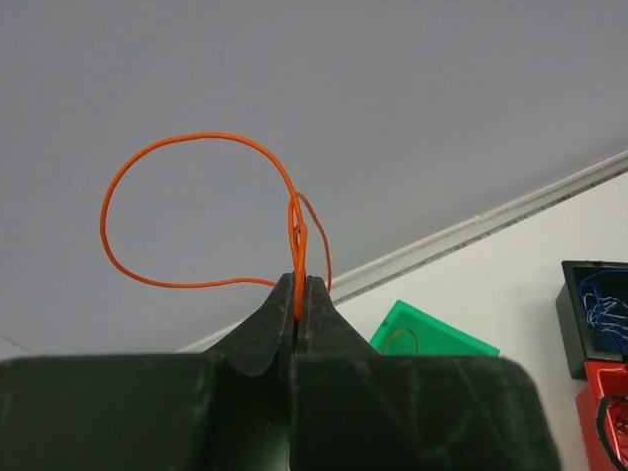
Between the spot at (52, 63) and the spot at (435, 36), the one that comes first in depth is the spot at (52, 63).
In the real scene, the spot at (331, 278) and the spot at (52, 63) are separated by 41.7 cm, point to point.
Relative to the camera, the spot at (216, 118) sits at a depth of 35.4 cm.
